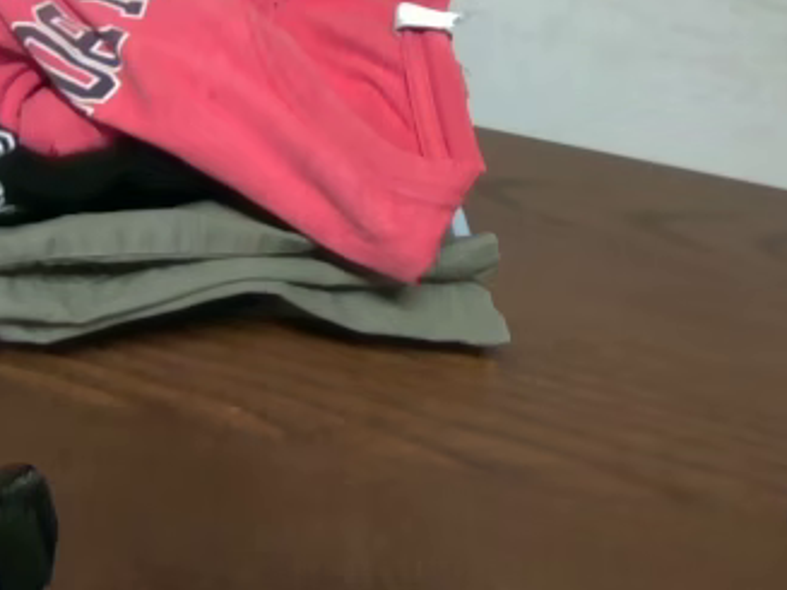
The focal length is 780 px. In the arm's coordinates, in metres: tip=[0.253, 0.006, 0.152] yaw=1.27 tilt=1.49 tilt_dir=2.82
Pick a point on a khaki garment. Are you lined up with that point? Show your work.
Khaki garment: pixel (44, 282)
Spot straight below the gripper: below the image
Offset right in the image ≈ -0.125 m
Offset up in the image ≈ 0.188 m
Image right, in the arm's axes = (cos(yaw), sin(yaw)) = (cos(1.27), sin(1.27)) = (0.296, 0.955)
Image up, in the arm's axes = (-sin(yaw), cos(yaw)) = (-0.955, 0.296)
Move = offset right × image right + offset up × image up = -0.125 × (0.296, 0.955) + 0.188 × (-0.955, 0.296) = (-0.217, -0.064) m
Goal = tip + move = (0.253, 0.006) + (-0.217, -0.064) = (0.036, -0.058) m
Distance to move = √((-0.217)² + (-0.064)²) = 0.226 m
Lined up (within 0.02 m)? 0.226 ≥ 0.02, so no
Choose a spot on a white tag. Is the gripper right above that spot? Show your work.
White tag: pixel (412, 18)
Spot straight below the gripper: below the image
Offset right in the image ≈ 0.000 m
Offset up in the image ≈ 0.295 m
Image right, in the arm's axes = (cos(yaw), sin(yaw)) = (cos(1.27), sin(1.27)) = (0.296, 0.955)
Image up, in the arm's axes = (-sin(yaw), cos(yaw)) = (-0.955, 0.296)
Move = offset right × image right + offset up × image up = 0.000 × (0.296, 0.955) + 0.295 × (-0.955, 0.296) = (-0.282, 0.087) m
Goal = tip + move = (0.253, 0.006) + (-0.282, 0.087) = (-0.029, 0.093) m
Distance to move = √((-0.282)² + 0.087²) = 0.295 m
Lined up (within 0.02 m)? 0.295 ≥ 0.02, so no
